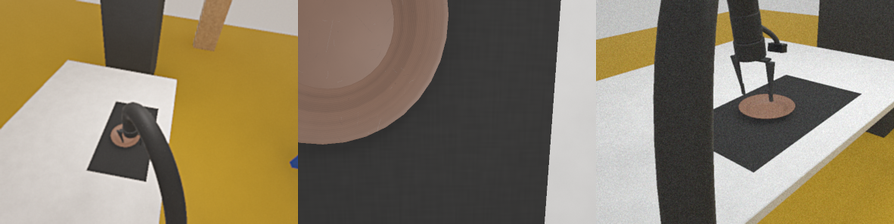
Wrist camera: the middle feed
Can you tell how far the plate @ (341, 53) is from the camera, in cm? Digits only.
19.9
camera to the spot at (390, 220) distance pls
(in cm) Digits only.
22.1
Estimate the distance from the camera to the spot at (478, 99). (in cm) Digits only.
21.4
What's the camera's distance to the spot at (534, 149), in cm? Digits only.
22.2
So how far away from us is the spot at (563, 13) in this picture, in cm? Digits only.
21.2
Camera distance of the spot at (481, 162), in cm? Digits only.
22.0
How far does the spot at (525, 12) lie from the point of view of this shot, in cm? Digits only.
20.9
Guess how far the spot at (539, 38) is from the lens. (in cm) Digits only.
21.2
